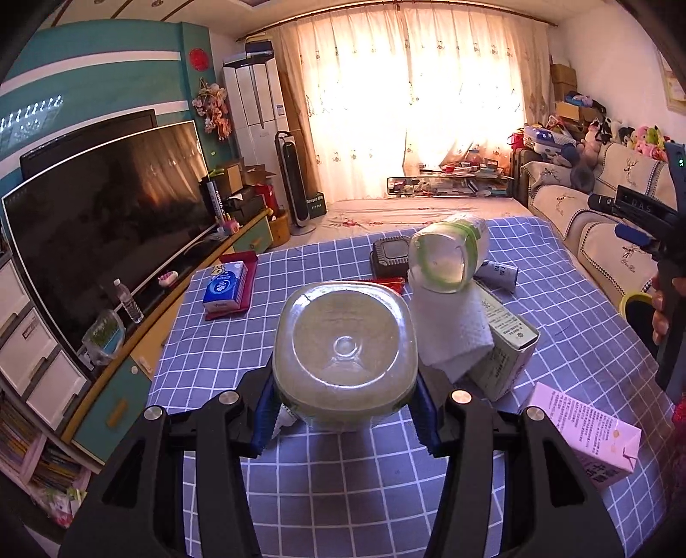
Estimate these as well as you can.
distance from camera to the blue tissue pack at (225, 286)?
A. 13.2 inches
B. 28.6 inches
A. 13.2 inches
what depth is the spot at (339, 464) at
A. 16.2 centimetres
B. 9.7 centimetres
A. 16.2 centimetres
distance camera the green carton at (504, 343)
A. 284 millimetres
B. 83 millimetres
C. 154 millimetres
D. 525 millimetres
C. 154 millimetres
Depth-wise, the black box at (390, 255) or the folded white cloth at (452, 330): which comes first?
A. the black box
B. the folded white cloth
B. the folded white cloth
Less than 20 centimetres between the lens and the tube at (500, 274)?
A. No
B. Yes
A. No
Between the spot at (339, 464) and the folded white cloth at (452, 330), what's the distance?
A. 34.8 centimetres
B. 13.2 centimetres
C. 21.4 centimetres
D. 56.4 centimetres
B. 13.2 centimetres
